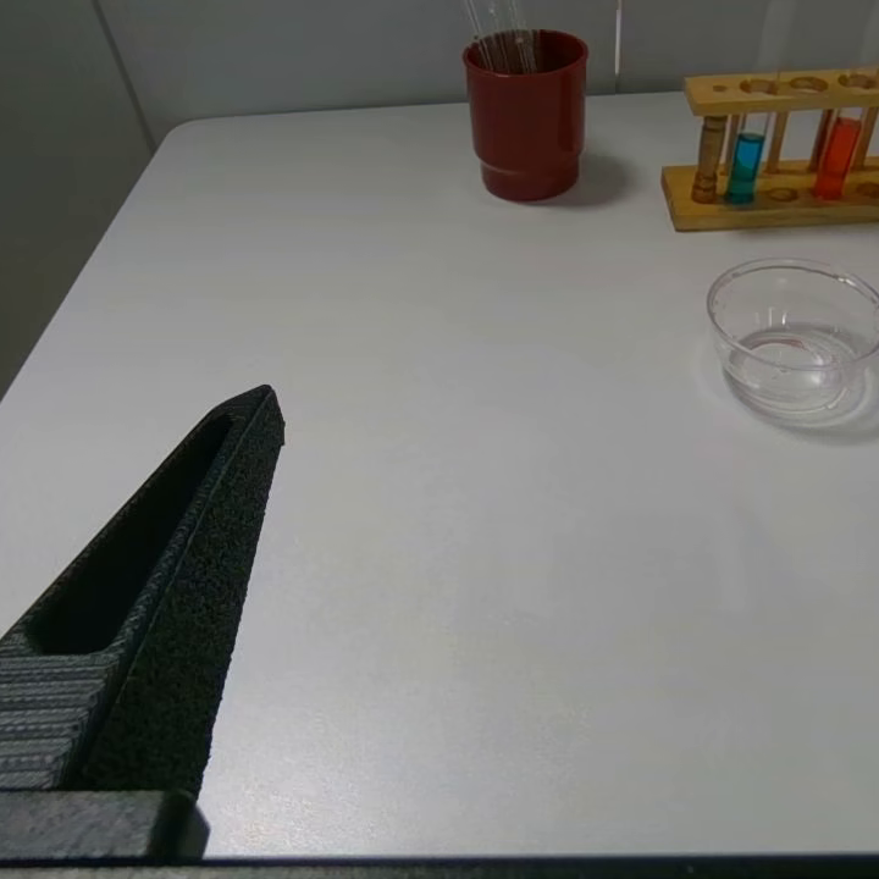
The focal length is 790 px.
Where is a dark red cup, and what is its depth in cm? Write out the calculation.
Location: (529, 105)
Endpoints: (473, 123), (583, 110)
Apparent size = √((583 - 473)² + (123 - 110)²) = 111 px
True size ≈ 7.3 cm
Depth = focal length · true size / apparent size = 790 · 7.3 / 111 = 52.0 cm
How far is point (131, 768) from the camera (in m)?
0.074
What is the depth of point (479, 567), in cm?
33.8
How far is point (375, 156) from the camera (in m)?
0.588
